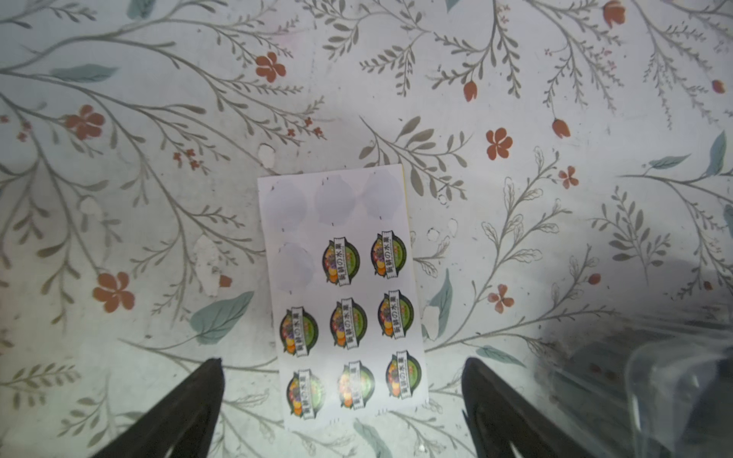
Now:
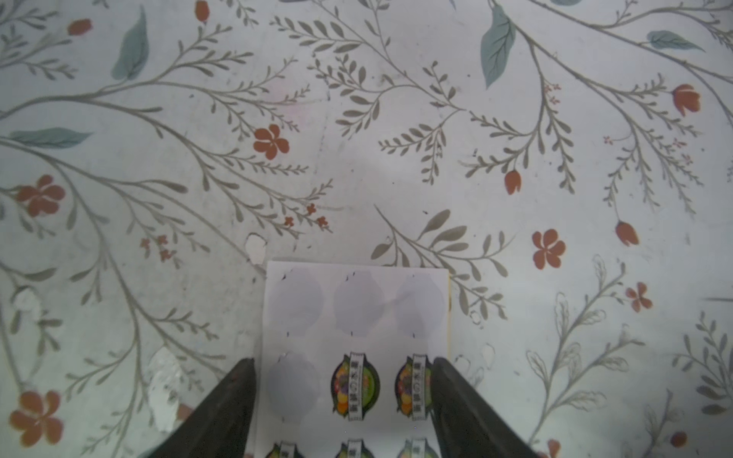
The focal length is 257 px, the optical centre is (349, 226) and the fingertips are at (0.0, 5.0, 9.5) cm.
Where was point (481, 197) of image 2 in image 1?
[445, 104]
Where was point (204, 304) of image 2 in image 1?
[230, 201]
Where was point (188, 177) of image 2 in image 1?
[205, 100]
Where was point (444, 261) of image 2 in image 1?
[416, 157]
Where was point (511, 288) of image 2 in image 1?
[469, 176]
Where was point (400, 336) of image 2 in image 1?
[370, 219]
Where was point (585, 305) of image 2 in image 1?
[527, 185]
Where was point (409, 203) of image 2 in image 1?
[387, 112]
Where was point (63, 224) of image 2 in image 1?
[107, 145]
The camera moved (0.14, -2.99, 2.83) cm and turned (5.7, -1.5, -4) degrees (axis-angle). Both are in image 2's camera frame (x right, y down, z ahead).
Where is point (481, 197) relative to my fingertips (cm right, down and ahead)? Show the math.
Same point in image 1: (445, 104)
Lens distortion: small, but non-square pixels can throw off triangulation
Depth by eye: about 10.5 cm
Right of the camera = (x - centre x) * depth / focal length = (481 - 349) * 10.5 / 257 = 5.4 cm
Down from the camera = (y - centre y) * depth / focal length = (197 - 226) * 10.5 / 257 = -1.2 cm
From the fingertips = (right, down, depth) - fingertips = (5.4, -1.2, 10.5) - (0.0, 5.0, 9.5) = (5.4, -6.2, 1.0) cm
Would the fingertips close on that exact spot? no
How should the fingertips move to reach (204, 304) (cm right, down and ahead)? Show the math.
Same point in image 1: (230, 201)
Lens distortion: small
Corrected for the turn = (230, 201) rotated by (-5.7, 1.5, 4) degrees = (240, 219)
Disparity in y = 219 - 304 = -85 px
Pixels from centre = 219 - 226 = -7 px
Depth = (focal length * move down - pixels from centre * move ahead) / disparity = (257 * (-2.99) - (-7) * 2.83) / (-85) = (-768.43 - (-19.81)) / (-85) = -748.62 / (-85) = 8.8 cm
Right of the camera: about -4.9 cm
Down from the camera: about 2.5 cm
From the fingertips = (right, down, depth) - fingertips = (-4.9, 2.5, 8.8) - (0.0, 5.0, 9.5) = (-4.9, -2.5, -0.7) cm
Would the fingertips close on that exact spot? no
